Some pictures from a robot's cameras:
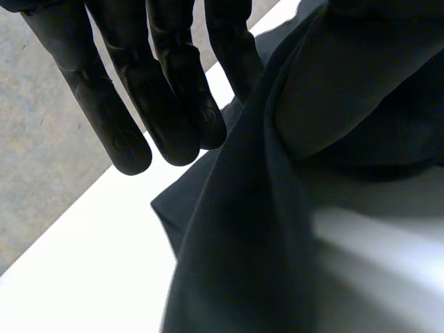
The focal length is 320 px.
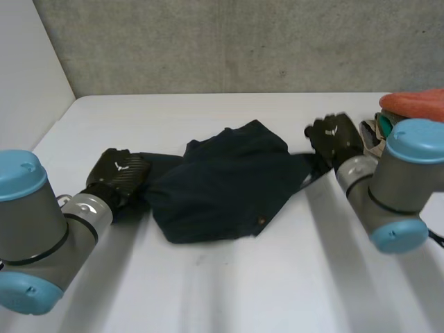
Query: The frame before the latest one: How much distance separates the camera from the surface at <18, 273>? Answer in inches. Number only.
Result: 21.7
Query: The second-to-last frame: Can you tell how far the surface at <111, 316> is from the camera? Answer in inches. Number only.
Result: 12.6
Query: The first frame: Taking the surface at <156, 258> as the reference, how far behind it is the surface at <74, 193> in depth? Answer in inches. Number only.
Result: 12.0
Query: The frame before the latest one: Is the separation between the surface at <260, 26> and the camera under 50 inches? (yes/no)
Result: Yes.
